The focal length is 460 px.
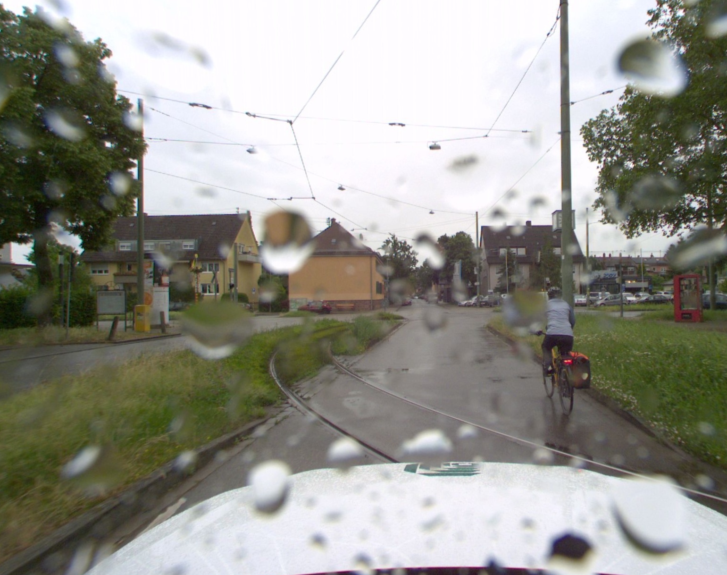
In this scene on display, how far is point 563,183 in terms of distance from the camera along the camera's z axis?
1279cm

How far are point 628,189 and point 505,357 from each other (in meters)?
12.2

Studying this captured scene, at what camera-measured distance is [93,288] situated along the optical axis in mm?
29297

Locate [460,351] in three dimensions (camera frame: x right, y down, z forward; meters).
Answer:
(2.70, 1.74, 12.23)

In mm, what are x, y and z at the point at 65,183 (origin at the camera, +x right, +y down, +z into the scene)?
(-9962, -3493, 17543)

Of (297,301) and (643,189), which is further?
(297,301)

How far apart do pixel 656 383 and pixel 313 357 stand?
312 inches

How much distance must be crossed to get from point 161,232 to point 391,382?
213 feet

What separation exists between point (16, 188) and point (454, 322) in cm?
2009

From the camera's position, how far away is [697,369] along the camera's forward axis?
5.16 meters

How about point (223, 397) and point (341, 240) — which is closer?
point (223, 397)

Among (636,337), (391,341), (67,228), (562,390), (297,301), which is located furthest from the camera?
(297,301)

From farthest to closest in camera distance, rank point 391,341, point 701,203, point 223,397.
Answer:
point 701,203
point 391,341
point 223,397

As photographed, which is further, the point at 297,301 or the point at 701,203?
the point at 297,301

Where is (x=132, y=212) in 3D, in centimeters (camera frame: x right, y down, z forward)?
(-953, -313, 2126)

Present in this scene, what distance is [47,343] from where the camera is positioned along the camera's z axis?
18.1 meters

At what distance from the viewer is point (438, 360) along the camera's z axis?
430 inches

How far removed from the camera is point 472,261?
2733 inches

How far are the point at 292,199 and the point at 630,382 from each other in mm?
15131

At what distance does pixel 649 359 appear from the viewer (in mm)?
6595

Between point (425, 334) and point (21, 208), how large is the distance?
14652mm

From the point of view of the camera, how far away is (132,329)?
997 inches

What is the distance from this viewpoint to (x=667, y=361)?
5.77m
